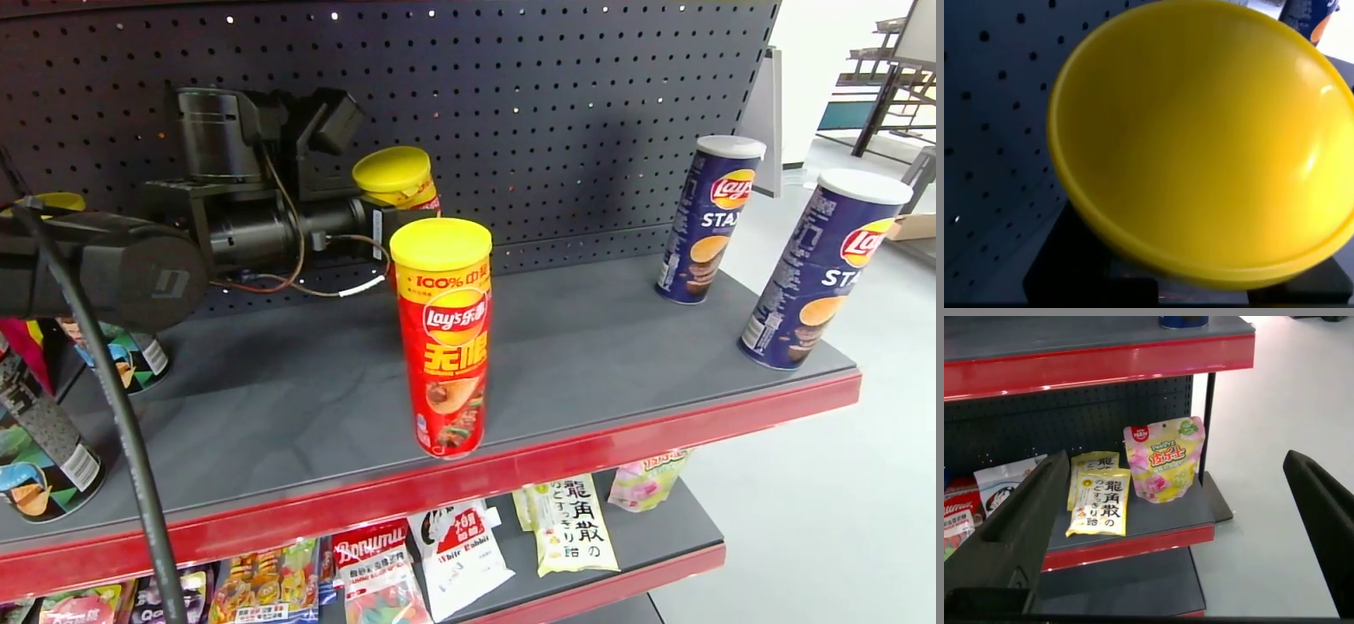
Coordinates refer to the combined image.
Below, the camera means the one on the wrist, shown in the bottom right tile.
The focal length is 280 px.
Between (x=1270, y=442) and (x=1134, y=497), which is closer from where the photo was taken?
(x=1134, y=497)

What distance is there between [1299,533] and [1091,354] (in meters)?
1.241

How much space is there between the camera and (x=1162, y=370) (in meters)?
0.337

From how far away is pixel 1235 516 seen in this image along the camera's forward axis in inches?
51.06

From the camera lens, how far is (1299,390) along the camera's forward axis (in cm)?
193.0

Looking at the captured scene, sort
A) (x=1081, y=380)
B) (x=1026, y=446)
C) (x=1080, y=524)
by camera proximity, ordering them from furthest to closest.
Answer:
(x=1026, y=446) > (x=1080, y=524) > (x=1081, y=380)

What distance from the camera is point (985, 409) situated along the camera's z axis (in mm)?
683

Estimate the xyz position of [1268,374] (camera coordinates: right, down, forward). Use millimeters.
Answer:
(883, -695, 2047)

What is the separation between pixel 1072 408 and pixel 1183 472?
0.325 metres

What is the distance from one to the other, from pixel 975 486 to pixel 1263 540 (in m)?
1.091

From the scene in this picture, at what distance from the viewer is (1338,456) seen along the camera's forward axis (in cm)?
155.4

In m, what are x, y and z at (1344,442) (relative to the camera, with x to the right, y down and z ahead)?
(1.143, -0.162, 1.624)

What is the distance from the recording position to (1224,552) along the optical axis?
1183 millimetres

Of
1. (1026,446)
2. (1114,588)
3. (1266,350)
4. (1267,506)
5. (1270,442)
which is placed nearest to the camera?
(1026,446)

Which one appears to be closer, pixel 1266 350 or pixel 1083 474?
pixel 1083 474

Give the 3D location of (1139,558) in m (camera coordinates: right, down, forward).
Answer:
(-0.032, 0.325, 1.036)

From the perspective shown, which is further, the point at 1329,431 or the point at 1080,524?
the point at 1329,431

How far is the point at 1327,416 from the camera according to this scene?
176.7 centimetres

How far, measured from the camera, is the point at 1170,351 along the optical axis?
0.331 m

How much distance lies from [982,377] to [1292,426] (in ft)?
5.778

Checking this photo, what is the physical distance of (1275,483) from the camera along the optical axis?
4.661ft

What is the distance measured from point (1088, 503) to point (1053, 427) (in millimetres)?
232

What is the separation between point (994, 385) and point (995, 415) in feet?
1.432
